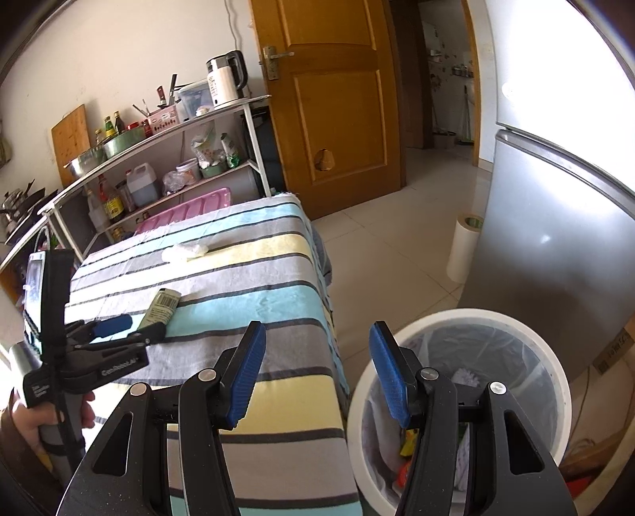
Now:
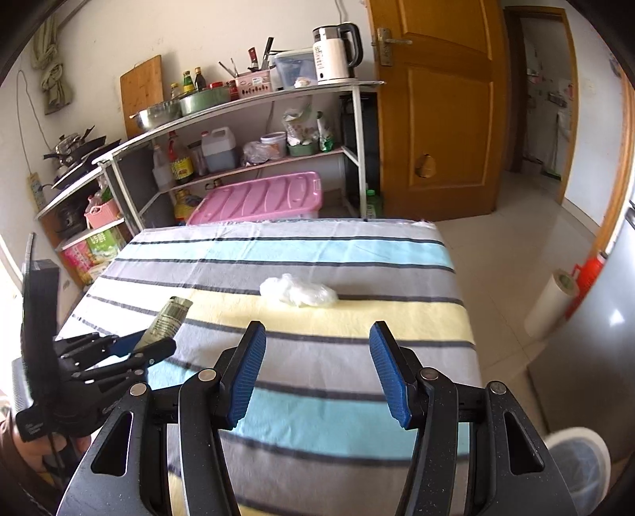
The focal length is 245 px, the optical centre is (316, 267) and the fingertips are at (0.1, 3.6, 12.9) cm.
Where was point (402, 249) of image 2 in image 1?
[259, 214]
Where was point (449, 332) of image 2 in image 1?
[282, 250]
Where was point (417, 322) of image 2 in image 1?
[259, 250]
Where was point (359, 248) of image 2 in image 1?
[230, 221]
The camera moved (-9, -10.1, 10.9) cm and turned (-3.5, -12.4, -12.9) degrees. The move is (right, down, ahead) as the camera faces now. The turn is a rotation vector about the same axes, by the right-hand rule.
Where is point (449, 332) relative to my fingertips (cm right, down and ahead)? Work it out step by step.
In image 1: (282, 250)
Lens distortion: too large to triangulate
Depth by eye ≈ 19.7 cm
Right of the camera ≈ 12.3 cm
Down from the camera ≈ 6.0 cm
Offset = (right, down, depth) - fingertips = (12.3, 6.0, 19.7) - (0.1, 3.6, 12.9) = (12.2, 2.4, 6.8) cm
Between the fingers? no
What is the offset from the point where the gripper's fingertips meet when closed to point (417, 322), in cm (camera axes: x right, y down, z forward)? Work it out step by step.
In image 1: (259, 250)
Lens distortion: too large to triangulate
Depth by eye ≈ 21.1 cm
Right of the camera ≈ 9.4 cm
Down from the camera ≈ 5.2 cm
Offset = (right, down, depth) - fingertips = (9.4, 5.2, 21.1) - (0.1, 3.6, 12.9) = (9.3, 1.6, 8.2) cm
Between the fingers? no
